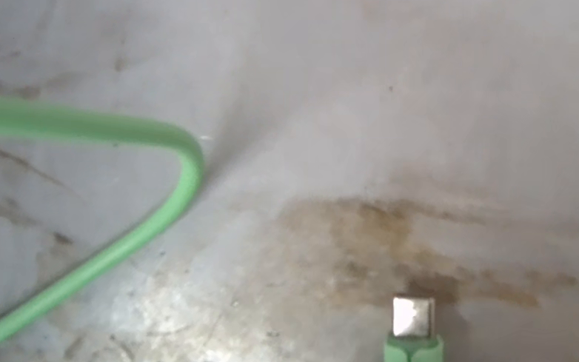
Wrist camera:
**Could you check which is nearer to the camera, pixel x=500, y=32 or pixel x=44, y=329?**
Pixel x=500, y=32 is closer to the camera.

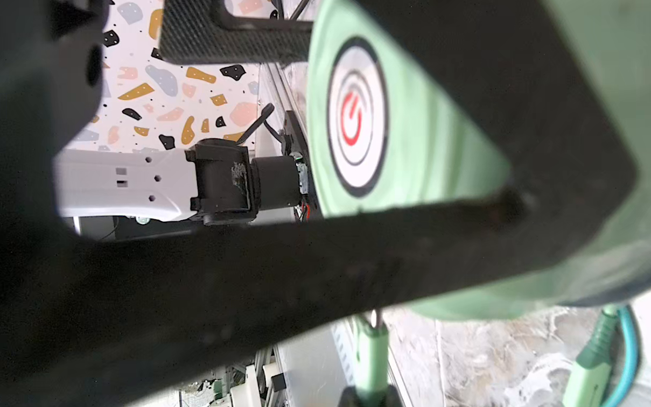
**Could you check which is nearer to the camera, pixel x=147, y=80 or pixel x=370, y=96?**
Pixel x=370, y=96 is closer to the camera.

